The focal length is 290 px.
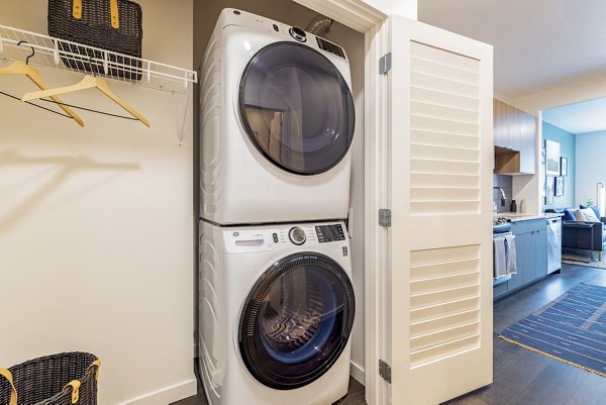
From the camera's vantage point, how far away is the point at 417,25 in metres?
1.53

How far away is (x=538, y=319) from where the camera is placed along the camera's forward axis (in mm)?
2738

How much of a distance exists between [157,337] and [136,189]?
31.5 inches

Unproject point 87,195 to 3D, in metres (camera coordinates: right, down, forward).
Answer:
(-1.04, -0.03, 1.38)

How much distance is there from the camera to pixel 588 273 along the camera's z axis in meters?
4.30

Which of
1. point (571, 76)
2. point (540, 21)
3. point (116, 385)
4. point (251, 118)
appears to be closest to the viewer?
point (251, 118)

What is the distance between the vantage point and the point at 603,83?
3.85 m

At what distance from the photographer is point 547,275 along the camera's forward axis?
163 inches

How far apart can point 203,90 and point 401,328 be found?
1721 mm

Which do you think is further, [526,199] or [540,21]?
[526,199]

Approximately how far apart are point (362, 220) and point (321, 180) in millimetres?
469

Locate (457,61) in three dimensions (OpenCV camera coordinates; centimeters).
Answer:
(89, -81, 165)

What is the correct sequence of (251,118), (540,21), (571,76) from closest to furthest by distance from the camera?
1. (251,118)
2. (540,21)
3. (571,76)

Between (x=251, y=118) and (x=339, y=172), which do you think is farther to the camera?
(x=339, y=172)

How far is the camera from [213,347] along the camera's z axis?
137 cm

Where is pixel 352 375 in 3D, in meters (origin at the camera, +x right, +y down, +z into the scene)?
(0.32, 1.12, 1.85)

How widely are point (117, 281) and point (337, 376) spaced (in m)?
1.22

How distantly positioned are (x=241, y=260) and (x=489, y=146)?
1619 millimetres

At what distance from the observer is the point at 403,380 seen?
149 cm

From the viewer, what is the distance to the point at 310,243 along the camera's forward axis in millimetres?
1371

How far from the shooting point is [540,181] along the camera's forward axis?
450 centimetres

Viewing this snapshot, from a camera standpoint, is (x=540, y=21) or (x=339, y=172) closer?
(x=339, y=172)

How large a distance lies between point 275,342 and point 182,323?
62 centimetres
